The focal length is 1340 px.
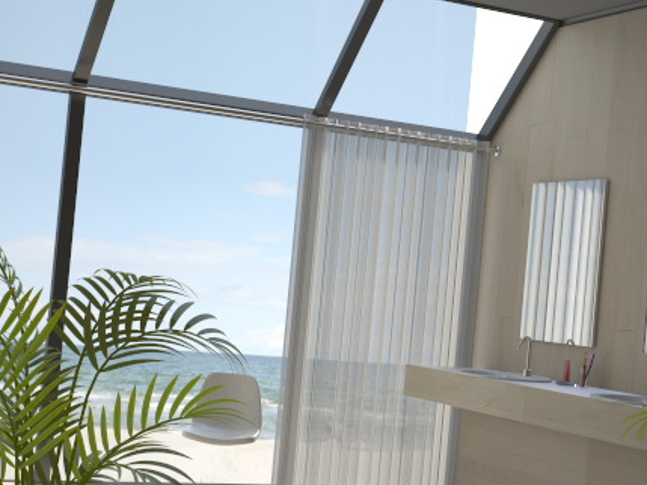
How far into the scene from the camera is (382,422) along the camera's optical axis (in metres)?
7.54

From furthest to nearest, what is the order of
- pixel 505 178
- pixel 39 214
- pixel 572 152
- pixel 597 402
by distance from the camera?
pixel 39 214 → pixel 505 178 → pixel 572 152 → pixel 597 402

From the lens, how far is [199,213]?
17562mm

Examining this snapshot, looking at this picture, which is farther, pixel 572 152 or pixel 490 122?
pixel 490 122

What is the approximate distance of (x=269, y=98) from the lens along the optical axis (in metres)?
17.8

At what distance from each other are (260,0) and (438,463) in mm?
11117

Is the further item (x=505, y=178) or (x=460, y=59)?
(x=460, y=59)

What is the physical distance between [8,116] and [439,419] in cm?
1064

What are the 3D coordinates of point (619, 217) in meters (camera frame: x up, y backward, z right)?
(0.13, -6.78, 1.50)

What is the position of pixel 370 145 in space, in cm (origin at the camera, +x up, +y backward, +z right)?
(55, -753, 26)

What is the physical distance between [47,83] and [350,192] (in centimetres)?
178

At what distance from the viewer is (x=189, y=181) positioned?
1753cm

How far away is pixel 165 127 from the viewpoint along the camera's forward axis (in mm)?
17470

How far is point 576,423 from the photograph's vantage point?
19.9ft

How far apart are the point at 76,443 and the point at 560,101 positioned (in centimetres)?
476

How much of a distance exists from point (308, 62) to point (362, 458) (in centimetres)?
1095

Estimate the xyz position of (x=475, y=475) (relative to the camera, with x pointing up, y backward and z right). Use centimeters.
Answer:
(-131, -750, 86)

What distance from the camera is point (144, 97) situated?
692cm

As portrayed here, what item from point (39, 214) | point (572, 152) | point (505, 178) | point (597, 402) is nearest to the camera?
point (597, 402)

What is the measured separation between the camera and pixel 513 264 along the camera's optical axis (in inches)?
299

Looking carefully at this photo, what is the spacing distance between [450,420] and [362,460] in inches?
23.2

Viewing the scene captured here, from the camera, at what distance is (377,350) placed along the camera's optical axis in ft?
24.7

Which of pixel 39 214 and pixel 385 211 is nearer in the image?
pixel 385 211
